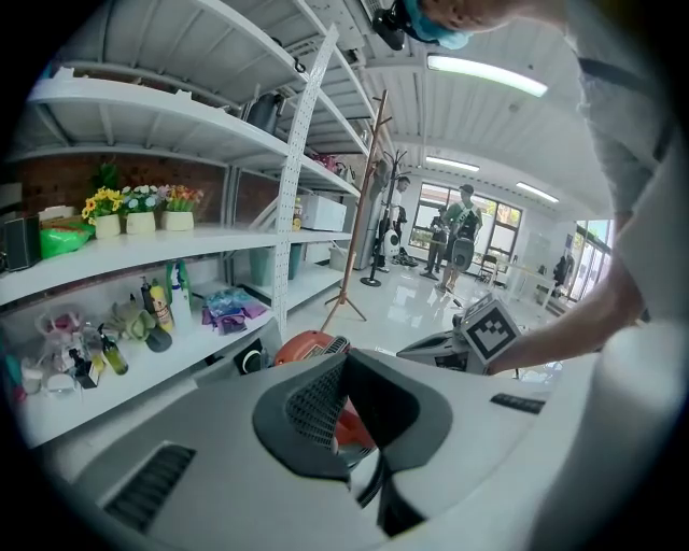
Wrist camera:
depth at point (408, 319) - 144 centimetres
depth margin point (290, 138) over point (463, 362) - 41 centimetres
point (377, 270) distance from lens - 286 centimetres
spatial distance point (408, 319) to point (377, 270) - 150 centimetres
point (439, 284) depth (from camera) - 270 centimetres
